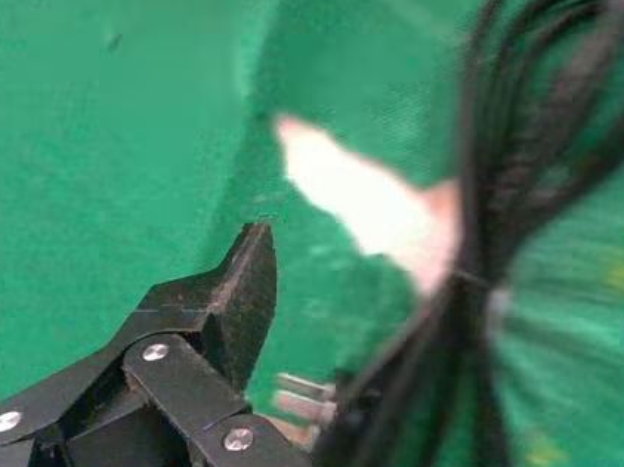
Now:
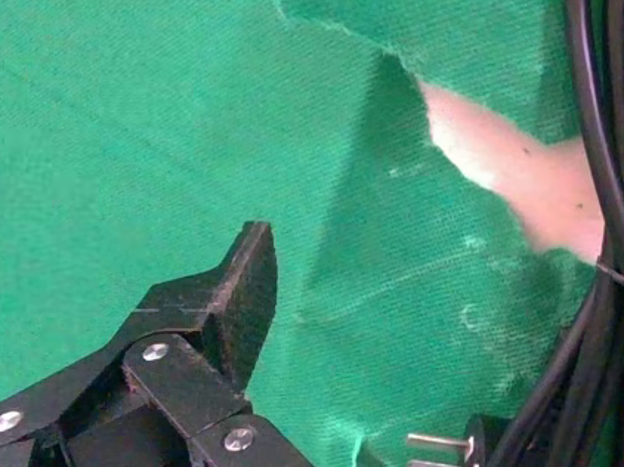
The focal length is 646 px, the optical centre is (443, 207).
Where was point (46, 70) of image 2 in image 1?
out of view
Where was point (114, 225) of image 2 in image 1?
[18, 245]
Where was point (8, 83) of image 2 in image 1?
out of view
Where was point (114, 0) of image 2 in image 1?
[40, 58]
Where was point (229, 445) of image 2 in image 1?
on the gripper
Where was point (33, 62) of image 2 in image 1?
out of view
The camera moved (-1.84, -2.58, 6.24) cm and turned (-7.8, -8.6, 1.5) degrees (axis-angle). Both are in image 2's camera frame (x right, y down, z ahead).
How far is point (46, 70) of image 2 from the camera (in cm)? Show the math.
Match in image 1: out of view, so can't triangulate
Depth by eye: about 23.7 cm
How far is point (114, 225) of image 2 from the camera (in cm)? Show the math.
Match in image 1: (18, 245)
Lens distortion: small
With the camera's turn undone = (18, 245) rotated by (7.8, 8.6, -1.5) degrees = (145, 166)
Disparity in y = 166 - 225 = -59 px
Pixels from centre = 166 - 207 = -41 px
Depth = (focal length * move down - pixels from centre * move ahead) / disparity = (646 * (-2.58) - (-41) * 6.24) / (-59) = (-1666.68 - (-255.84)) / (-59) = -1410.84 / (-59) = 23.9 cm
